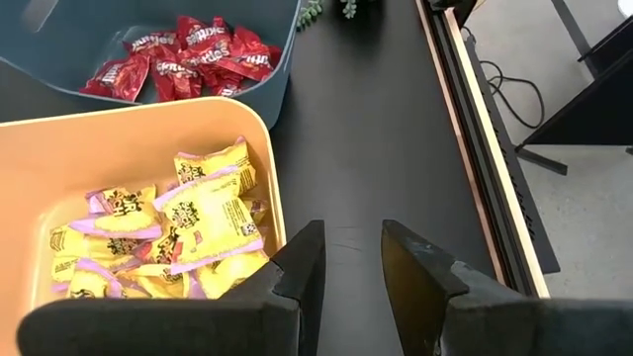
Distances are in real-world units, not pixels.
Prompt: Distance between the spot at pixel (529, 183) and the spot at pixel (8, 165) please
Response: 1.5 m

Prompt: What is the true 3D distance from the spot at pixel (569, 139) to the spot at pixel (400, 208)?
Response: 1.3 m

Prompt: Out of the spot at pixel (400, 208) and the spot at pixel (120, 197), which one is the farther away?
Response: the spot at pixel (400, 208)

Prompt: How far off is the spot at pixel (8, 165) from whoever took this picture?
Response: 0.3 m

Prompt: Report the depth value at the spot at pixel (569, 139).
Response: 1.3 m

